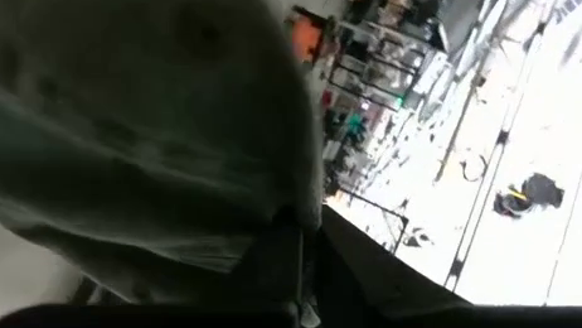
Question: Let me know the depth of the surface at [499, 129].
A: 8.19 m
B: 5.51 m
C: 3.70 m
D: 2.49 m
Answer: C

Question: I'd like the distance from the camera to the surface at [426, 300].
A: 0.03 m
B: 0.28 m
C: 0.06 m
D: 0.13 m
Answer: C

Question: Tell me whether the surface at [524, 184] is closer to the camera than the surface at [11, 289].
A: No
B: Yes
Answer: A

Question: quick q: the surface at [116, 231] under 0.2 m from the cam?
A: Yes
B: No
Answer: A

Question: Depth to the surface at [22, 252], please.
A: 1.90 m
B: 10.71 m
C: 6.02 m
D: 3.38 m
Answer: A

Question: I'm wondering how far the surface at [11, 289] is from the surface at [22, 252].
A: 0.07 m
B: 0.22 m
C: 0.13 m
D: 0.04 m
Answer: B

Question: How far into the scene is the surface at [286, 117], counting from the camera?
A: 0.07 m
B: 0.11 m
C: 0.17 m
D: 0.27 m
Answer: B

